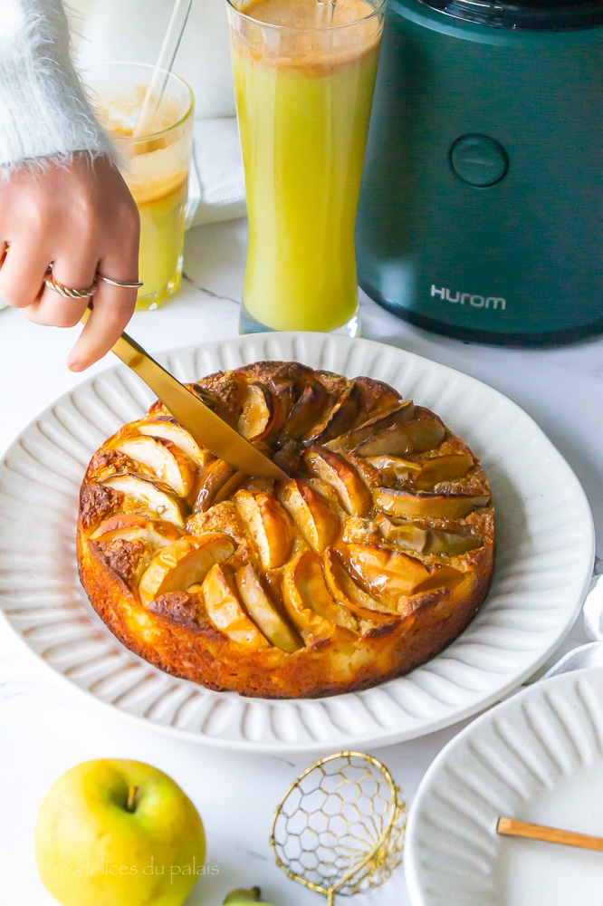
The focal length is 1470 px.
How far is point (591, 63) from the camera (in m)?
0.756
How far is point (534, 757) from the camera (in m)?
0.623
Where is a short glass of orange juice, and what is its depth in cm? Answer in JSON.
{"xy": [150, 166], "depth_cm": 86.7}
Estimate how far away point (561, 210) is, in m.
0.812
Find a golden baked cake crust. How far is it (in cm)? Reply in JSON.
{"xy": [291, 539], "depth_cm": 71.5}
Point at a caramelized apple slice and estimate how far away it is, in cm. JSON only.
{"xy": [396, 573], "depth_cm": 69.1}
